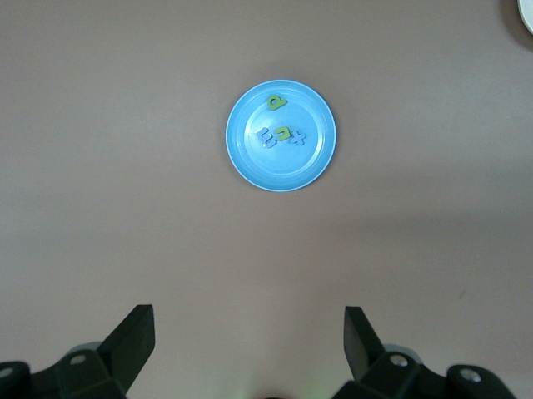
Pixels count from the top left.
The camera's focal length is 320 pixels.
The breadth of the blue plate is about 19.8 centimetres.
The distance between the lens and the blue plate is 59.5 centimetres.
